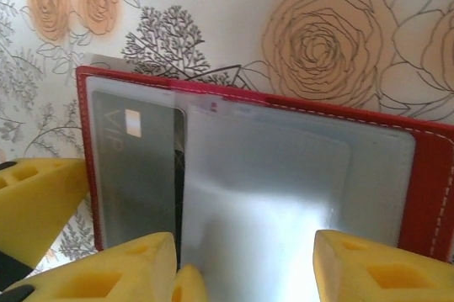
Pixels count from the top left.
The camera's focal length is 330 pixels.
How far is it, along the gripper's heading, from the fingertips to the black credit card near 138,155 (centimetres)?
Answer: 5.1cm.
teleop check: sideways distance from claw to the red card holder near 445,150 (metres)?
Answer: Right 0.051m.
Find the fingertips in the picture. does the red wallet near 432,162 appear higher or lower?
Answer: Higher.
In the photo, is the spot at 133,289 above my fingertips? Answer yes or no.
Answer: No.
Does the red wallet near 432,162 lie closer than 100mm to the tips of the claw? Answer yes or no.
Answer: Yes.
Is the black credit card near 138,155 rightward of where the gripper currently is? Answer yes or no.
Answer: No.
